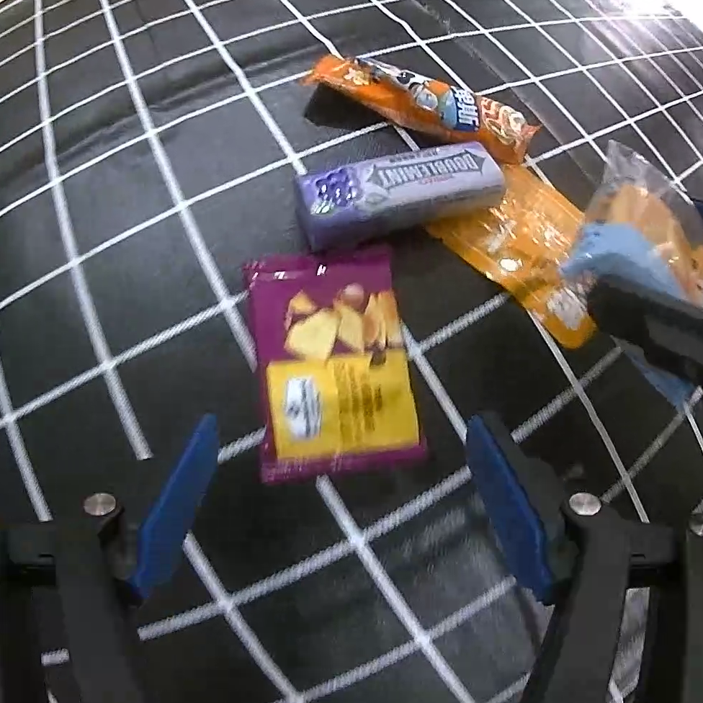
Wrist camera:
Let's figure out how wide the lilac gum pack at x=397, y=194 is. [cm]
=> 2.7 centimetres
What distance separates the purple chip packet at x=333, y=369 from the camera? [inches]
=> 5.4 inches
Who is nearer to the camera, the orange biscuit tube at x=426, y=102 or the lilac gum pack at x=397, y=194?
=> the lilac gum pack
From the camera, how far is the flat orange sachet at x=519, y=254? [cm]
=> 16.3 centimetres
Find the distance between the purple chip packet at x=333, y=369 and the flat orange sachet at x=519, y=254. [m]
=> 0.087 metres
